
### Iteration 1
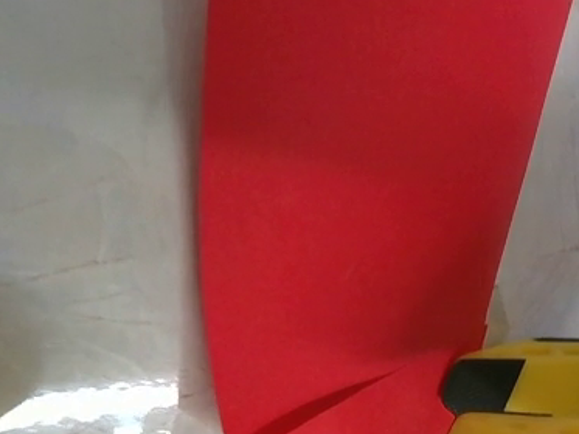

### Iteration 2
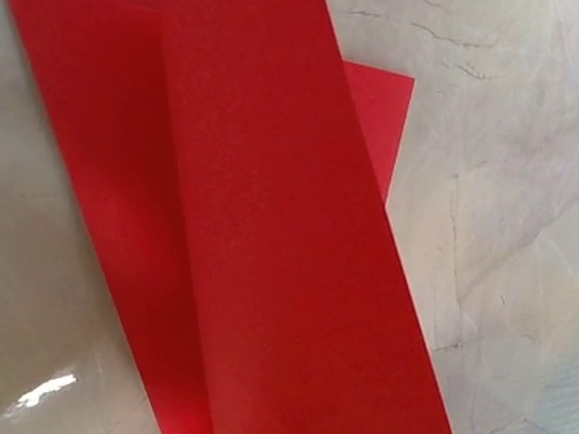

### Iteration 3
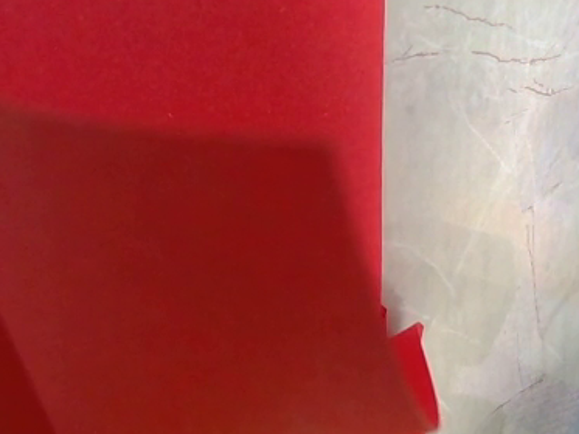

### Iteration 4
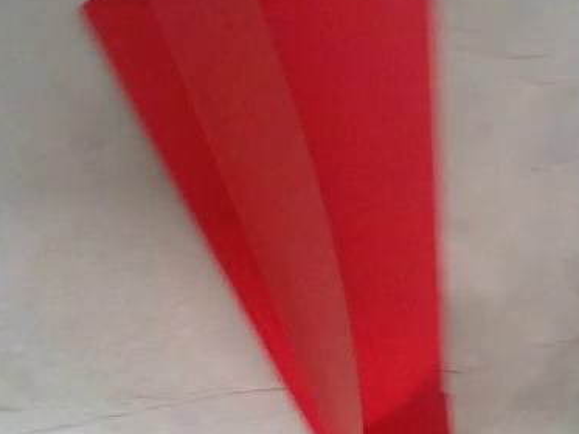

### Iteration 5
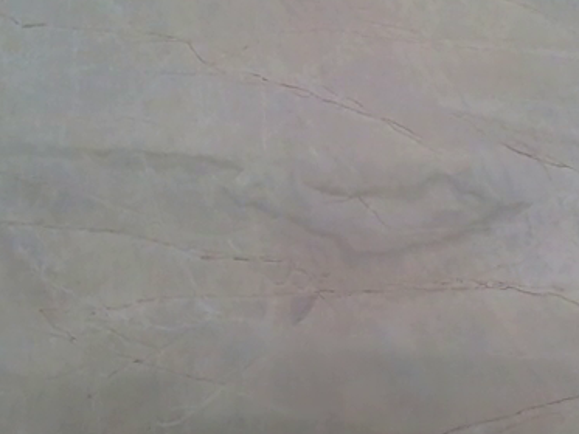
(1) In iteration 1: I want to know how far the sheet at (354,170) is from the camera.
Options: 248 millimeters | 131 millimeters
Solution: 131 millimeters
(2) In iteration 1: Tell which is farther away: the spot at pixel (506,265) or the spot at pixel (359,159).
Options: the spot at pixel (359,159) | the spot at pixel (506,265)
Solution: the spot at pixel (506,265)
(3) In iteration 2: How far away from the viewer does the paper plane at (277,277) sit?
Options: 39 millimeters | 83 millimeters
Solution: 83 millimeters
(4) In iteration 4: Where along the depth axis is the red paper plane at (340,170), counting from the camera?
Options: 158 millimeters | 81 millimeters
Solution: 158 millimeters
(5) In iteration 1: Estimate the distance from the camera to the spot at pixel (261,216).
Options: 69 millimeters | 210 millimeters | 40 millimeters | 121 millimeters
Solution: 121 millimeters
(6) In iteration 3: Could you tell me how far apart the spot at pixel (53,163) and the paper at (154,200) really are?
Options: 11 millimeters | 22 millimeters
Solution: 11 millimeters
